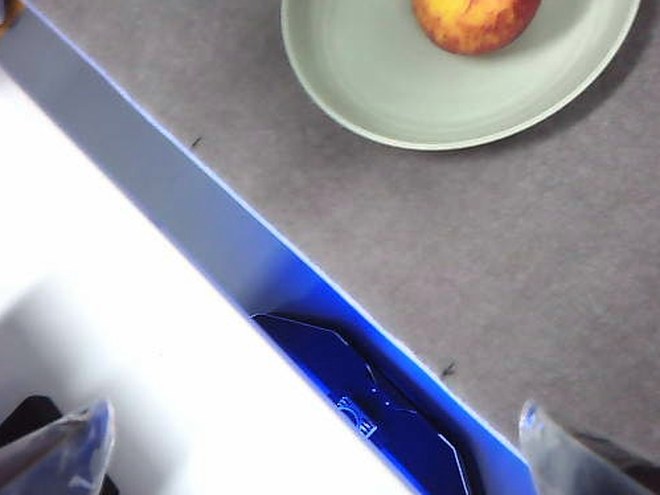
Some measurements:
Q1. Would a sideways shift to the camera's right take the gripper away from or toward the apple seen at (471, 20)?
A1. Toward

Q2. For 'the gripper does not have the apple seen at (471, 20) on its ___ side' to be accurate in the camera view, which word goes in the blank, left or right?
A2. Left

